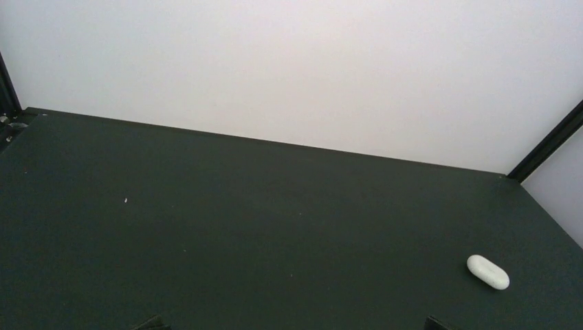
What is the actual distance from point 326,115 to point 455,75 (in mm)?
272

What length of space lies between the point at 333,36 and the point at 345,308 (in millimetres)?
438

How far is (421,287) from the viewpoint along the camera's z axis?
457 millimetres

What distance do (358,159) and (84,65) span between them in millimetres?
553

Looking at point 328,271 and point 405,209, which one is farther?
point 405,209

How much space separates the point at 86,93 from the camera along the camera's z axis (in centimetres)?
53.5

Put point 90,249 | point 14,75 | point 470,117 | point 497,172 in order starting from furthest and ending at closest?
point 497,172
point 470,117
point 14,75
point 90,249

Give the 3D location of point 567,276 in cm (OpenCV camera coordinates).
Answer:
(52.0, 20.7, 56.2)

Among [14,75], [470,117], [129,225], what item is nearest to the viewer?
[129,225]

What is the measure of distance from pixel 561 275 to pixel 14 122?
3.363 ft

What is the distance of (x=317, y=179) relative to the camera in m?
0.59

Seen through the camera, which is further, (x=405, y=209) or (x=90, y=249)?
(x=405, y=209)

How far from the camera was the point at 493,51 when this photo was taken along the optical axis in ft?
1.91

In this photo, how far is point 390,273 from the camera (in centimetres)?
46.1

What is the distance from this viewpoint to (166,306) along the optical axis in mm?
343

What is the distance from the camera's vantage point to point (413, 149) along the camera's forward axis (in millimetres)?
719

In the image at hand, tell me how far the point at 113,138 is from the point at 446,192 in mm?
684

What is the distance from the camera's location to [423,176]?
2.280 ft

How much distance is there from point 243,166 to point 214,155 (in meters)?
0.06

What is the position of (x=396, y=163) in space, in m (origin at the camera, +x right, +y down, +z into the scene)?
(0.242, -0.008, 0.704)

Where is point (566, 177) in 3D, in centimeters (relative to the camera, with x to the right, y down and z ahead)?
(65.8, 2.5, 71.5)

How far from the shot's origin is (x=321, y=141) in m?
0.67
